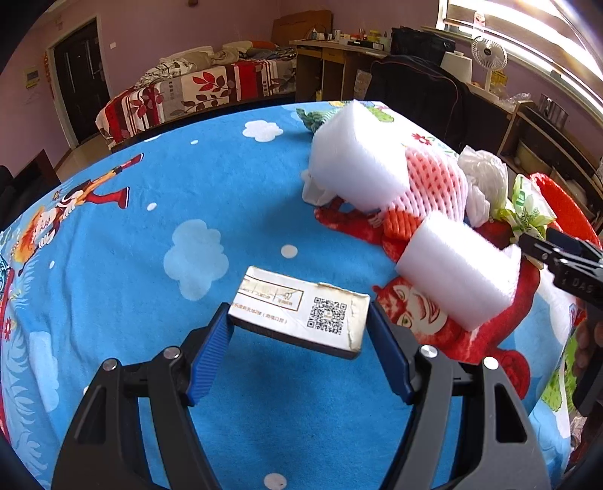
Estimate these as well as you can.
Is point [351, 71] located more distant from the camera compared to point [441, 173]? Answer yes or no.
Yes
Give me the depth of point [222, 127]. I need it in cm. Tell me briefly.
33.5 centimetres.
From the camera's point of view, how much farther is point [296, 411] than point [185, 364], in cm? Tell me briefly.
About 4.2 centimetres further away.
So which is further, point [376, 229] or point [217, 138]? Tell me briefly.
It would be point [217, 138].
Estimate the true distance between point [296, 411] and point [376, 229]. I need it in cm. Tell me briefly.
About 15.5 centimetres.
